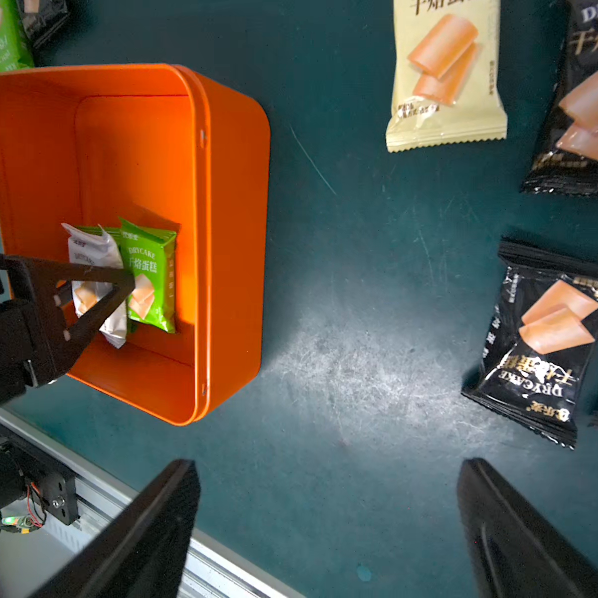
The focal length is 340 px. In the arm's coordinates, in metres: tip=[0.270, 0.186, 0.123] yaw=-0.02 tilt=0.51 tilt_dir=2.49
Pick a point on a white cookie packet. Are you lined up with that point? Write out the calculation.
White cookie packet: at (88, 252)
Where the gripper would land: (406, 353)
Offset right in the picture ≈ -0.222 m
Offset up in the picture ≈ 0.052 m
Picture right, in the arm's axes = (cos(yaw), sin(yaw)) = (cos(-0.02), sin(-0.02)) = (1.000, -0.020)
Picture up, in the arm's axes = (-sin(yaw), cos(yaw)) = (0.020, 1.000)
Move = offset right · picture right + offset up · picture up = -0.222 · (1.000, -0.020) + 0.052 · (0.020, 1.000) = (-0.221, 0.056) m
Target = tip + move = (0.270, 0.186) + (-0.221, 0.056) = (0.049, 0.242) m
Length of the move = √((-0.221)² + 0.056²) = 0.228 m
Lined up (within 0.02 m)? 0.228 ≥ 0.02, so no
